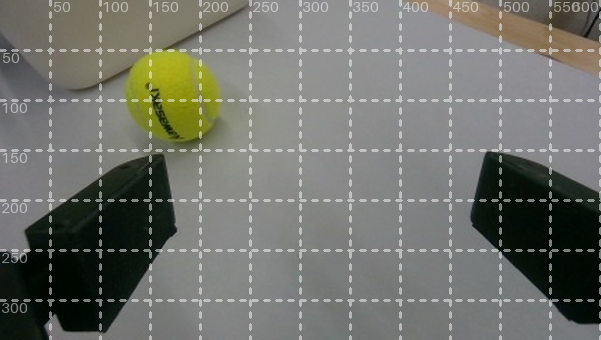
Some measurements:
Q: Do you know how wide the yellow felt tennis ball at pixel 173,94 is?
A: Somewhere near 6.4 centimetres.
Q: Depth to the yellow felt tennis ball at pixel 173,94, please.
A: I'd estimate 20.4 centimetres.
